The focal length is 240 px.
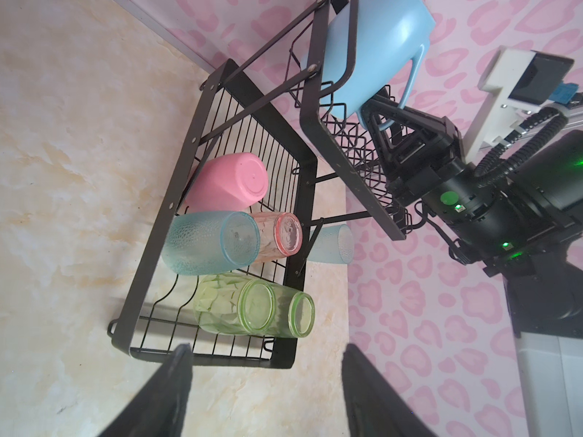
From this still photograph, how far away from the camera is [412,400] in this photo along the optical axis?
685mm

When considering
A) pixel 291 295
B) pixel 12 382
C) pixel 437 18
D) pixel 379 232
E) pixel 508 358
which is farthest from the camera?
pixel 379 232

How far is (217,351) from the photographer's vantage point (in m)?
0.378

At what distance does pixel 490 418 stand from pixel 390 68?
74.4 centimetres

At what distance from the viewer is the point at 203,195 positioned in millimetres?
309

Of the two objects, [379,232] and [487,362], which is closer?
[487,362]

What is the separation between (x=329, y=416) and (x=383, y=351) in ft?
0.780

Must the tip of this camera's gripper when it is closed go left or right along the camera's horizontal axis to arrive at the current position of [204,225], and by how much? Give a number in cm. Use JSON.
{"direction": "left", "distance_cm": 8.3}

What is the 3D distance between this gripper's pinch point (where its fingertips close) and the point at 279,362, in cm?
39.1

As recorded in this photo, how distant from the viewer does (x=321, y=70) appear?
20.9 centimetres

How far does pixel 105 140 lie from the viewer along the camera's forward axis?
28.1 centimetres

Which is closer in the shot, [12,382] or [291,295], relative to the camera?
[12,382]

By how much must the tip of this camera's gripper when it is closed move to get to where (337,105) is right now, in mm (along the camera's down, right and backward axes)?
(-162, 58, -170)

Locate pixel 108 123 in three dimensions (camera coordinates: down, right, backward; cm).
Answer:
(-11.2, -23.3, -28.6)

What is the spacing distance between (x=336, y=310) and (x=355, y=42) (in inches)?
24.63

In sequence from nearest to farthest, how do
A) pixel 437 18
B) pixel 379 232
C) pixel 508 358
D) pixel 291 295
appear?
pixel 291 295 < pixel 437 18 < pixel 508 358 < pixel 379 232

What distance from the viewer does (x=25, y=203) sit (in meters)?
0.217

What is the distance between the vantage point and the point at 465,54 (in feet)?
1.552

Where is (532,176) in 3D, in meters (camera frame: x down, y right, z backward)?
(-0.037, 0.224, -0.257)

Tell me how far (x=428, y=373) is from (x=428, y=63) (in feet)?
2.233

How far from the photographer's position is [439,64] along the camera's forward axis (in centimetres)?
49.0

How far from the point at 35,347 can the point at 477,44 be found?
0.731m

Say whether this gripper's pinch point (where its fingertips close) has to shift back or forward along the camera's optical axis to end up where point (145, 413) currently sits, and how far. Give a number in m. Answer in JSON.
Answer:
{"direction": "back", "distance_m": 0.035}

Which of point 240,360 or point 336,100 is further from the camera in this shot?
point 240,360

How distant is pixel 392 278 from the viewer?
2.531 feet

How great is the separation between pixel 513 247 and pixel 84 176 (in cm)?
46.8

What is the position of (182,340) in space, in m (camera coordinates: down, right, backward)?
(0.162, -0.157, -0.332)
